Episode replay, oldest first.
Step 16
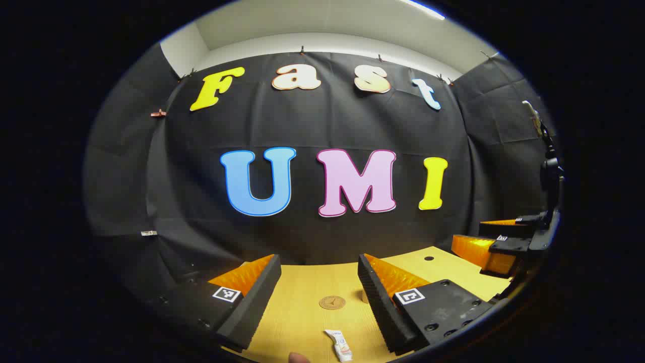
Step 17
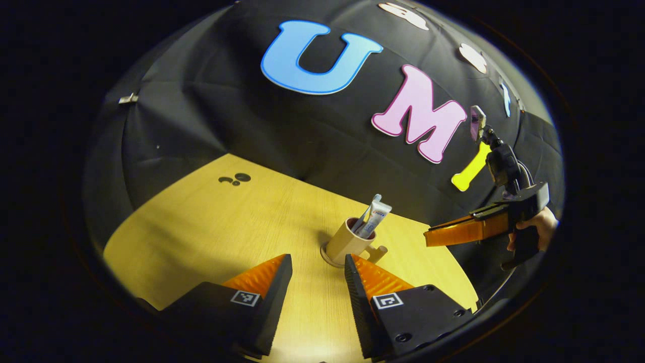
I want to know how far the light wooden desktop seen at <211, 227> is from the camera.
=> Around 0.269 m.
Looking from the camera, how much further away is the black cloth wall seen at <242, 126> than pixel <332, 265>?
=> Around 0.139 m.
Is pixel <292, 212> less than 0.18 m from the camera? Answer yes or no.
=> No.
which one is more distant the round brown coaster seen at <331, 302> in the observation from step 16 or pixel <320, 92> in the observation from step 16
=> Pixel <320, 92> in the observation from step 16.
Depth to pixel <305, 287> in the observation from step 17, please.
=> Around 0.244 m.
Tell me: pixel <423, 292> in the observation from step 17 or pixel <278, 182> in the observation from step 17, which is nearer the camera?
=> Pixel <423, 292> in the observation from step 17.
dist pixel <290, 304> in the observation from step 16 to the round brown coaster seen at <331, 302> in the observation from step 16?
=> Around 0.142 m.
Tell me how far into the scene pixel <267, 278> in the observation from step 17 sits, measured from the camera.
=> Around 0.097 m.
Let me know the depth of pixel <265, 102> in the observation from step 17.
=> Around 0.411 m.
